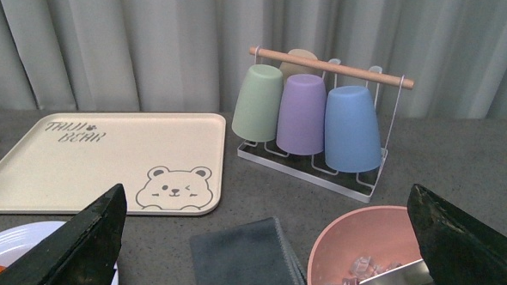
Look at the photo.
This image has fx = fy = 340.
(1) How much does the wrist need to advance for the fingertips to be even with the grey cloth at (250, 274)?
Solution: Approx. 174 mm
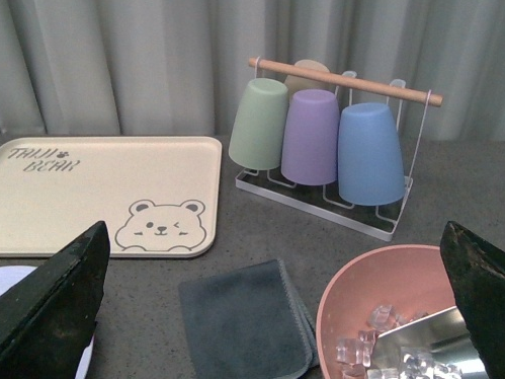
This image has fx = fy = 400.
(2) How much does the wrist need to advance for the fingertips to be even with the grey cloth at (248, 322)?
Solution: Approx. 178 mm
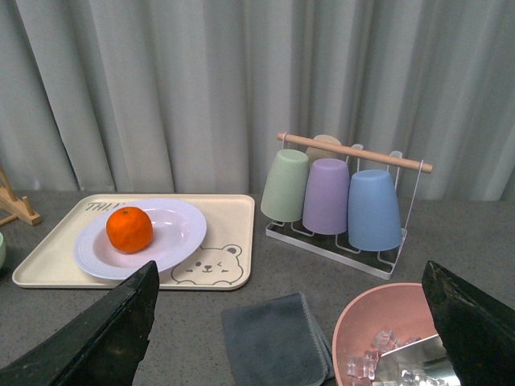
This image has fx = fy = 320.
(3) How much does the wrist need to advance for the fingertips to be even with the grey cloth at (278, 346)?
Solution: Approx. 173 mm
